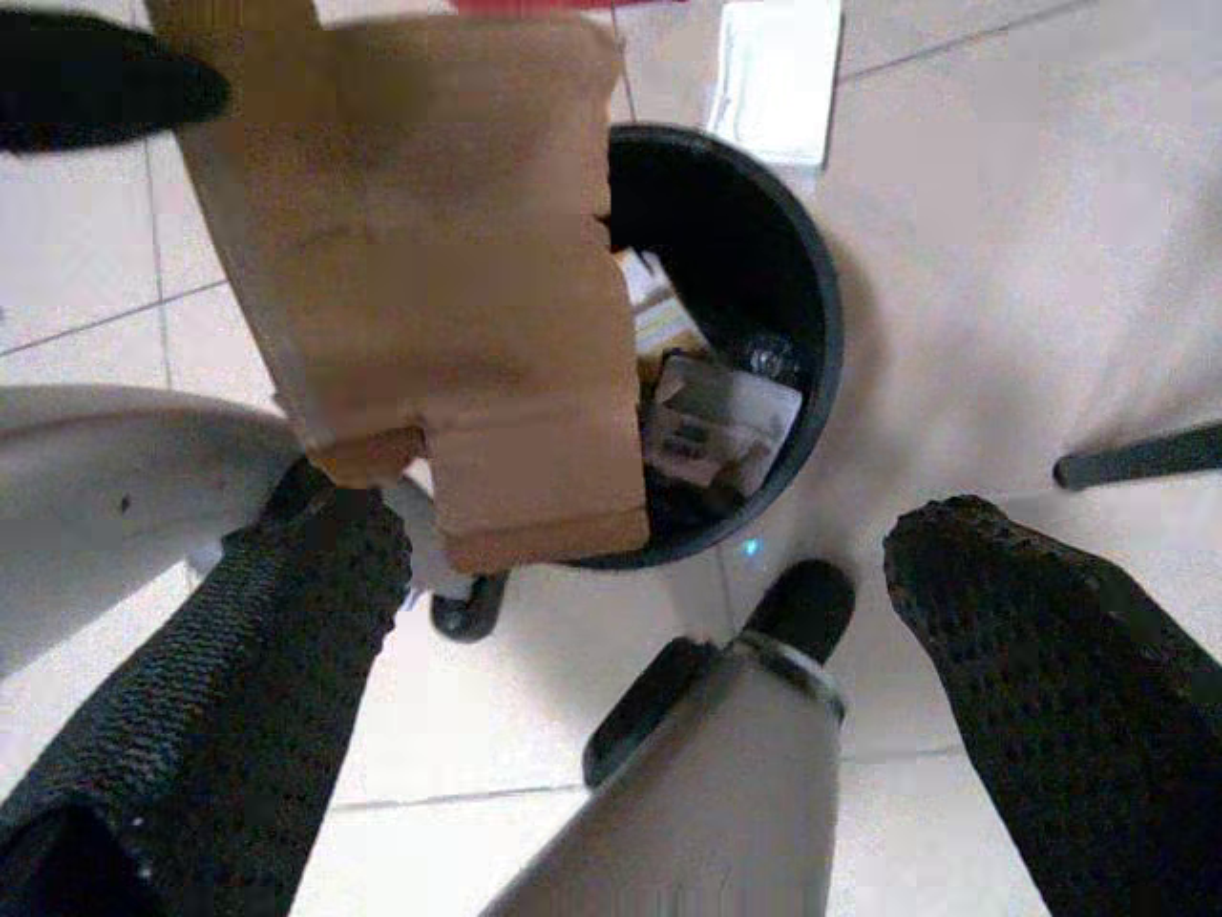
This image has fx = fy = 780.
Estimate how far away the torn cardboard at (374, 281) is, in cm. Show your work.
Physical size ~ 13.7 cm
Endpoints: (235, 290), (616, 268)
Apparent size = sqrt((616 - 235)**2 + (290 - 268)**2) = 382 px
Distance = focal length * physical size / apparent size = 780 * 13.7 / 382 = 28.0 cm
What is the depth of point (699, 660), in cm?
29.8
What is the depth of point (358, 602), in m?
0.087
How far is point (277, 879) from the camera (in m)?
0.068
